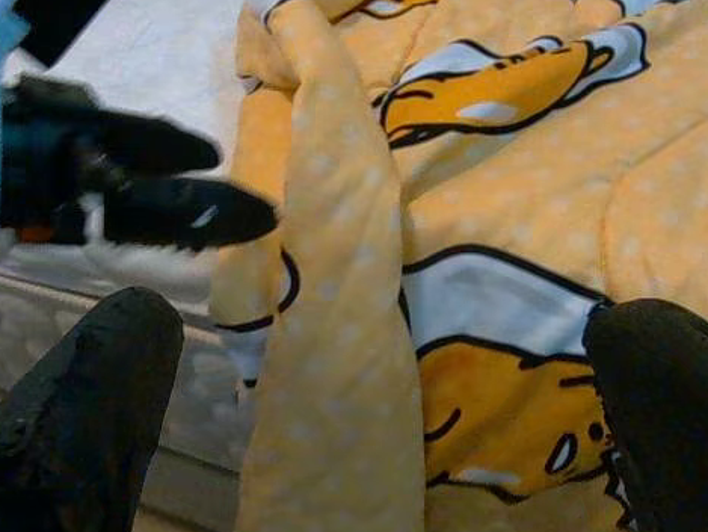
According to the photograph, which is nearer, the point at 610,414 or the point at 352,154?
the point at 610,414

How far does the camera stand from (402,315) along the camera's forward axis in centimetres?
34.7

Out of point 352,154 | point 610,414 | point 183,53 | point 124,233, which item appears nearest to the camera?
point 610,414

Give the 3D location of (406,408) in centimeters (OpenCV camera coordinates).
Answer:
(3.1, 8.4, 36.0)

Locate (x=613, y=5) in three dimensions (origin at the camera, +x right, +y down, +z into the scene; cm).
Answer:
(20.5, -20.5, 48.7)

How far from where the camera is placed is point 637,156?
1.194 ft

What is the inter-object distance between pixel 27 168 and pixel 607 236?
0.28 metres

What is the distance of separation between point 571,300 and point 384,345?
0.10 m

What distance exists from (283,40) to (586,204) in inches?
8.12

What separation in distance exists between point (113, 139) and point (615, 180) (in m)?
0.27

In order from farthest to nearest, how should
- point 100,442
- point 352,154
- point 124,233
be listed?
point 352,154, point 124,233, point 100,442

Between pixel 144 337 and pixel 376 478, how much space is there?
0.32 metres

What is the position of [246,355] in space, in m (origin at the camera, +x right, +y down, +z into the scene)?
(-0.065, 0.055, 0.366)

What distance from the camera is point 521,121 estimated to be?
0.39 m

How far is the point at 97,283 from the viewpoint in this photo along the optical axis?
48.3 centimetres

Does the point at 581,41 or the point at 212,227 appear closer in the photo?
the point at 212,227

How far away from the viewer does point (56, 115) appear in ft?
0.75

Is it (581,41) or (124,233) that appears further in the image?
(581,41)

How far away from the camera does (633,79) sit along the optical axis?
1.363 feet

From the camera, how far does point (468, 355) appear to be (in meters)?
0.35

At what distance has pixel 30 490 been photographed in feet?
0.19

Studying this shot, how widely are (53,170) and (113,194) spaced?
0.99 inches

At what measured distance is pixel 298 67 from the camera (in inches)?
13.67
